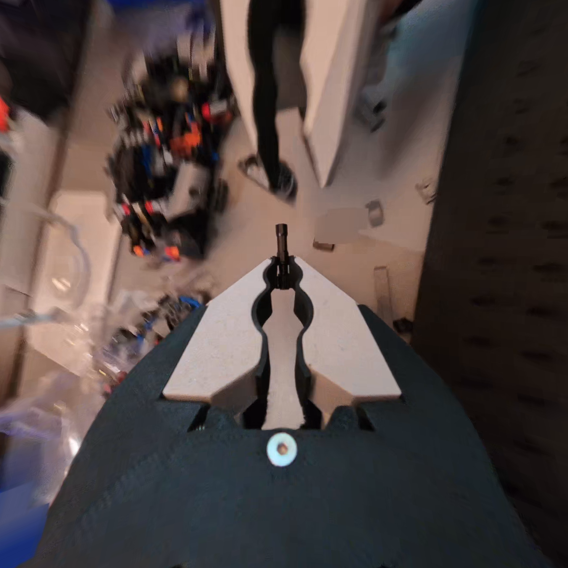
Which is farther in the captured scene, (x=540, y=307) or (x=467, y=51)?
(x=467, y=51)

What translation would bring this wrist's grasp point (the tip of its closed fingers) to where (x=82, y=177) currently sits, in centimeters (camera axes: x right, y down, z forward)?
(-28.3, -13.4, 18.4)

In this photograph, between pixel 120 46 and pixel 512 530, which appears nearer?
pixel 512 530

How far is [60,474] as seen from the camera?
0.30 meters

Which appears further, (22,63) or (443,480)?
(22,63)

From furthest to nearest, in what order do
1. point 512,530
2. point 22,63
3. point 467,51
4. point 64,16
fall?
point 64,16 → point 22,63 → point 467,51 → point 512,530

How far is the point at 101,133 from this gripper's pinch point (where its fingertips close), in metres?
0.36

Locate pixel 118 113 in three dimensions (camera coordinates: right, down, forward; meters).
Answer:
(-0.167, -0.172, 0.241)

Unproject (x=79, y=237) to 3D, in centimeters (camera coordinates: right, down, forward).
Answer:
(-27.4, -6.3, 32.0)

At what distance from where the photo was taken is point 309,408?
0.583 ft

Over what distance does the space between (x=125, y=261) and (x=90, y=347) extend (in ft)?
0.33

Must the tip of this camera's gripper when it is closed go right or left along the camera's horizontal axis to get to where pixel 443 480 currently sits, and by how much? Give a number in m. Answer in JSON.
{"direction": "right", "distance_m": 0.030}

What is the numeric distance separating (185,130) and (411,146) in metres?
0.21

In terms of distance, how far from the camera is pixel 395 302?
0.533 ft

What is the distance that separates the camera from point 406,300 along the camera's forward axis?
6.30 inches

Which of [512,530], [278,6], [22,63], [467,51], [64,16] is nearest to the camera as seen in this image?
[512,530]

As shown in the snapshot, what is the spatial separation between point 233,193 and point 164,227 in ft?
0.23

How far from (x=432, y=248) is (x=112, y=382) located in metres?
0.30

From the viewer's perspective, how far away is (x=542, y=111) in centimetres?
12.3

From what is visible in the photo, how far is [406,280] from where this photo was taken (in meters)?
0.16

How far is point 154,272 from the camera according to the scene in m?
0.26

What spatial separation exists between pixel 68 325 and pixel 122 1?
0.44 metres

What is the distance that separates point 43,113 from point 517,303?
2.037 ft

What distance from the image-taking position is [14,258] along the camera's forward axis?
0.40m

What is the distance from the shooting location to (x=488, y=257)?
0.13m

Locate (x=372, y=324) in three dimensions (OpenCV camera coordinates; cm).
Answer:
(3.2, 1.5, 8.5)

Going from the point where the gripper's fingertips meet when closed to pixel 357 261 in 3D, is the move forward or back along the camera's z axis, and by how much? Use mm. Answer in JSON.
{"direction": "forward", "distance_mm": 24}
